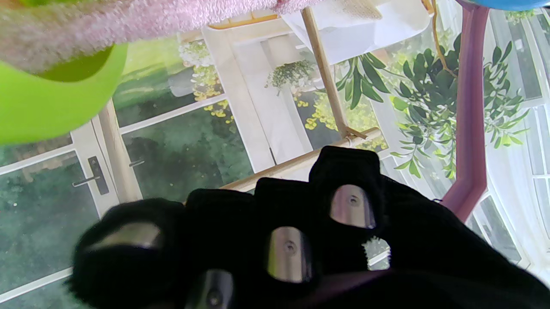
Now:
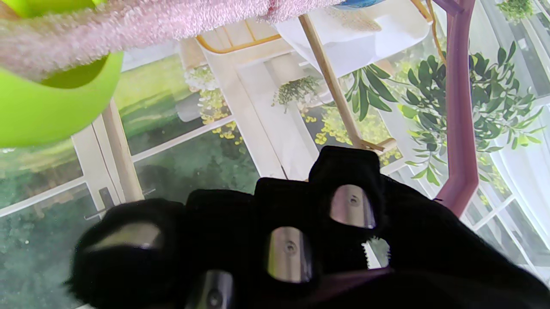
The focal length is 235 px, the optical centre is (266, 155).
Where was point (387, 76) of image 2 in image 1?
[383, 66]
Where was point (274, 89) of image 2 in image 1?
[269, 71]
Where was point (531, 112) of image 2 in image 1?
[518, 113]
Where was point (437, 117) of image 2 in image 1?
[427, 112]
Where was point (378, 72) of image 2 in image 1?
[374, 61]
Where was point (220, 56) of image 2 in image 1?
[217, 32]
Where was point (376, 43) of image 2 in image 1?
[375, 31]
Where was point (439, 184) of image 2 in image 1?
[420, 177]
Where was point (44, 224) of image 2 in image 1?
[32, 188]
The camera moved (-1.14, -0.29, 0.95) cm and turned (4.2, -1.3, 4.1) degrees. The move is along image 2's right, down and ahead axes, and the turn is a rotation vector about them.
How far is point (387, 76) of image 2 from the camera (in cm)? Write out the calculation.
Same point in image 1: (383, 66)
Lens distortion: small
With the camera's turn undone = (383, 66) rotated by (-4.2, 1.3, -4.1) degrees = (381, 76)
Shift in x = 381 - 387 = -6 px, too small to triangulate
Estimated depth: about 54.2 cm
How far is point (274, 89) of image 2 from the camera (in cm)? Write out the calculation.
Same point in image 1: (269, 71)
Lens distortion: small
With the camera's turn undone = (269, 71) rotated by (-4.2, 1.3, -4.1) degrees = (269, 90)
Shift in x = 269 - 274 = -5 px, too small to triangulate
Estimated depth: about 49.0 cm
